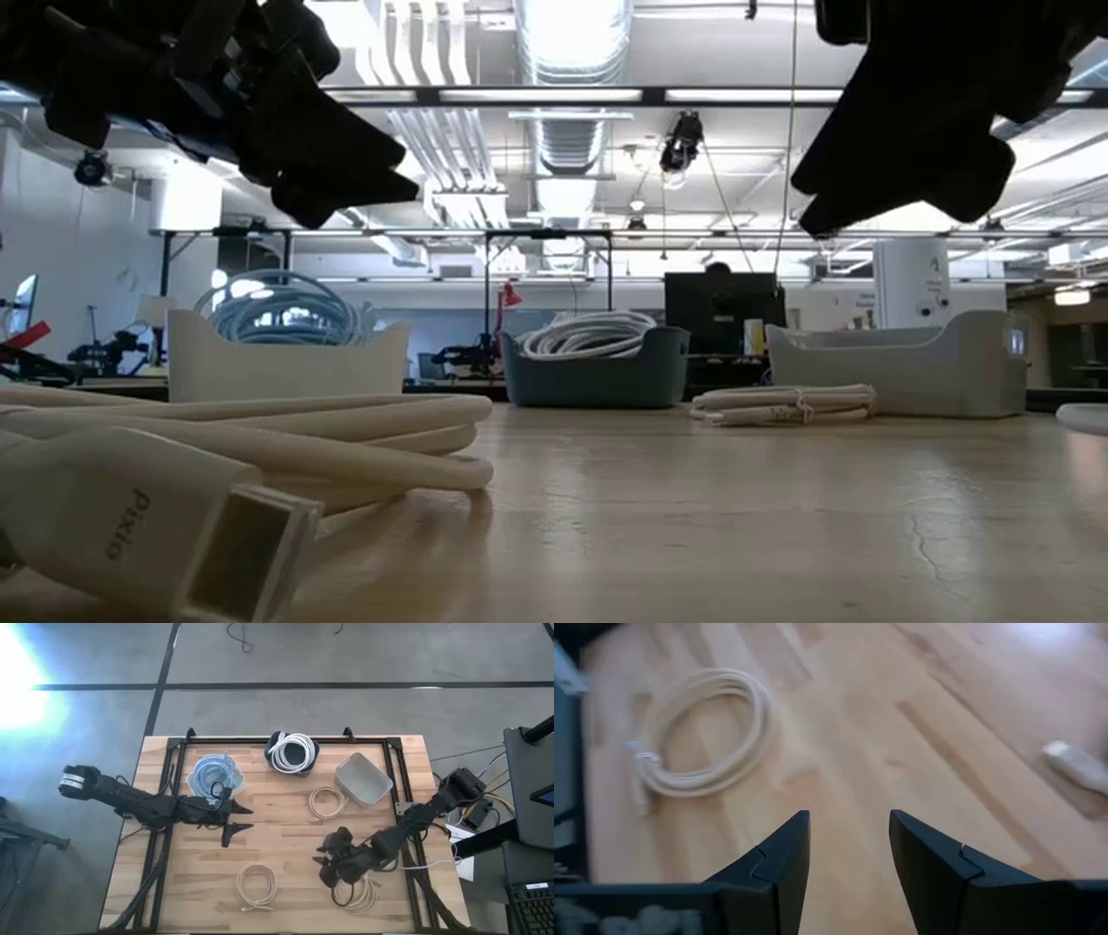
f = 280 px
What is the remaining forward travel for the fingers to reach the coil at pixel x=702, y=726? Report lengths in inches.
Only counting the approach direction, the coil at pixel x=702, y=726 is forward of the fingertip plane by 8.1 in.
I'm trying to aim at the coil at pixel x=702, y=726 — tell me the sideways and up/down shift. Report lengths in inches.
The end effector points straight at the coil at pixel x=702, y=726 after shifting 5.9 in to the left and 0.1 in up.
